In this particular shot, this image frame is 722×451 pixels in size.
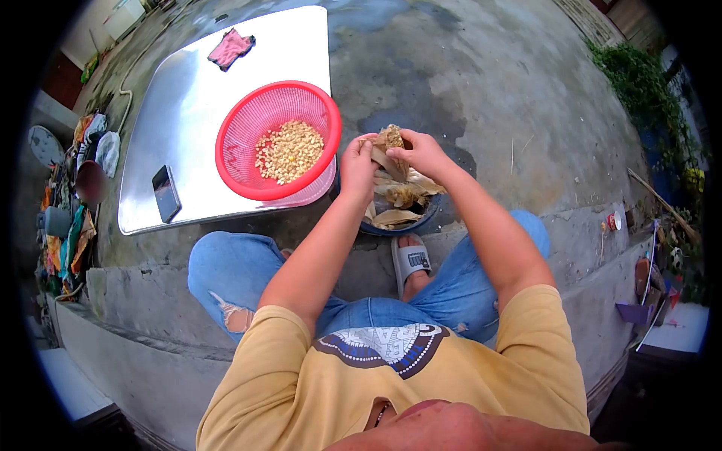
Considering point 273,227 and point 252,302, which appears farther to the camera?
point 273,227

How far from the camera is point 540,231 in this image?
34.0 centimetres

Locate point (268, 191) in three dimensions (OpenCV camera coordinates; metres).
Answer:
(-0.163, -0.050, 0.369)

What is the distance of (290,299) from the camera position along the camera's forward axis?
312 mm

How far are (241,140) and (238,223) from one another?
65.4 centimetres

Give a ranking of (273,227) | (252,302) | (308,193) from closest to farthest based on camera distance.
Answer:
1. (252,302)
2. (308,193)
3. (273,227)

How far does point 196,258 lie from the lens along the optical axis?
0.294 meters

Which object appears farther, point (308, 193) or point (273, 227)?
point (273, 227)

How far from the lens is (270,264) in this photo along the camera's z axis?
0.371m

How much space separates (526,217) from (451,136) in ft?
2.715

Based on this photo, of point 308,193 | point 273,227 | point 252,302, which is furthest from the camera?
point 273,227

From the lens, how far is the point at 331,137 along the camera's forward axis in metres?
0.386

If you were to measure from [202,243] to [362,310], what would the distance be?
1.008 ft

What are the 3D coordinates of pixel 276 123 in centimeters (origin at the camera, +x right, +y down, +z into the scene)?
(-20.2, -22.4, 47.4)

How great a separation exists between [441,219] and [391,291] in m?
0.433

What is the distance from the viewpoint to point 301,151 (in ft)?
1.491

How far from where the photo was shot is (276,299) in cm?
31.3

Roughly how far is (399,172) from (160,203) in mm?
620

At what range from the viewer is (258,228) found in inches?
37.62

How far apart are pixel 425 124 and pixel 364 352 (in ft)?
3.490

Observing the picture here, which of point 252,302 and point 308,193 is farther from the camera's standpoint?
point 308,193

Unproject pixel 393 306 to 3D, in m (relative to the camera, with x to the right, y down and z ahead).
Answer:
(0.056, 0.164, 0.418)

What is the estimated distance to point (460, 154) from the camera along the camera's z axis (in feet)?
3.414
